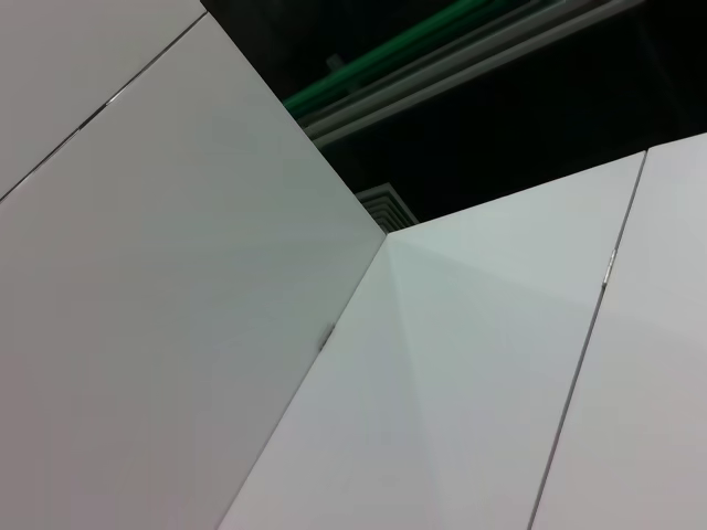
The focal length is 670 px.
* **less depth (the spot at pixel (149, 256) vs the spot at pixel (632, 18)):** The spot at pixel (149, 256).
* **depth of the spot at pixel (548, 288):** 69 cm.
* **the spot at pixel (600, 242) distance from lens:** 69 cm.
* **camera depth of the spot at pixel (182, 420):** 74 cm.
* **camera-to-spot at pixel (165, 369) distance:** 73 cm.
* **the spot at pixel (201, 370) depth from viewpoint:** 77 cm.
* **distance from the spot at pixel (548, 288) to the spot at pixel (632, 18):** 173 cm.
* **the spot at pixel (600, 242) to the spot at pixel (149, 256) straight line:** 48 cm.
